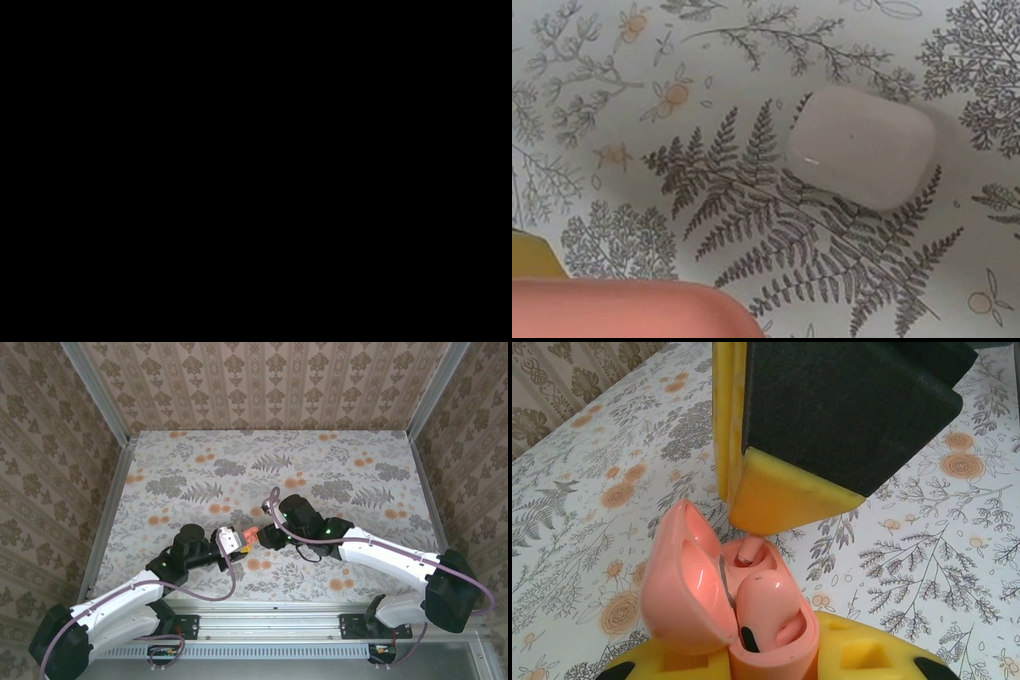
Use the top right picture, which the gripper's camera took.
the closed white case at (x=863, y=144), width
6 cm
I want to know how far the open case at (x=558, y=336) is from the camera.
8 cm
